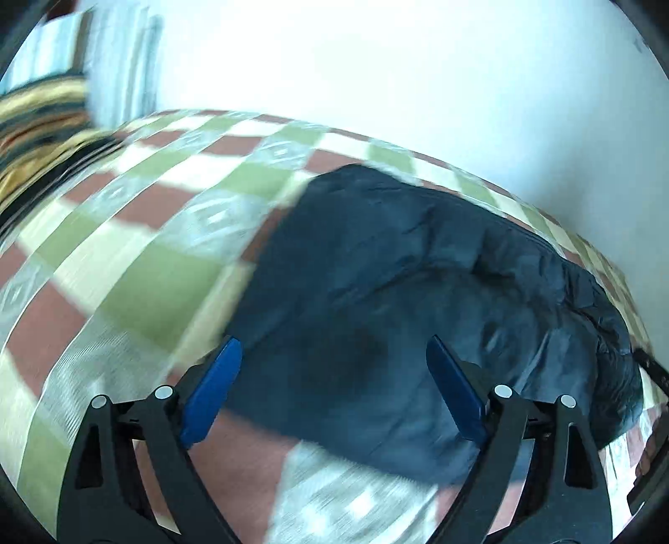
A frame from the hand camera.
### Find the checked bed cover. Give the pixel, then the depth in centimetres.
x=146, y=234, 22.0cm

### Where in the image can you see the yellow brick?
not in the image

